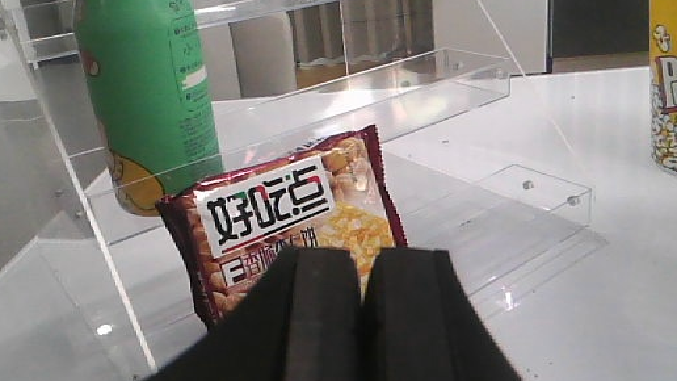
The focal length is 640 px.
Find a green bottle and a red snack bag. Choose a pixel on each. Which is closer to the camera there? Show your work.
Green bottle: pixel (135, 29), depth ≈ 34.2 cm
Red snack bag: pixel (319, 196), depth ≈ 38.0 cm
Depths: 34.2 < 38.0
Closer: green bottle
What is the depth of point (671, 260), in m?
0.463
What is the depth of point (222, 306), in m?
0.345
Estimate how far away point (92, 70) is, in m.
0.353
